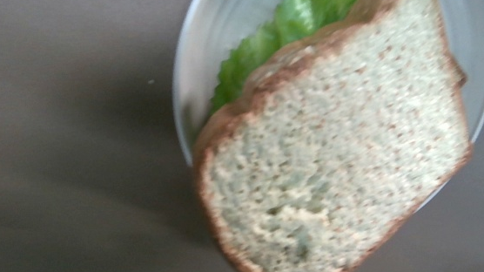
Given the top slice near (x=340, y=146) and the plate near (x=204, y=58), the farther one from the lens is the plate.
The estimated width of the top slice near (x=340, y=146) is 13.0 cm.
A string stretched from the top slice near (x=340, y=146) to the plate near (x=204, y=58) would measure 8.1 cm.
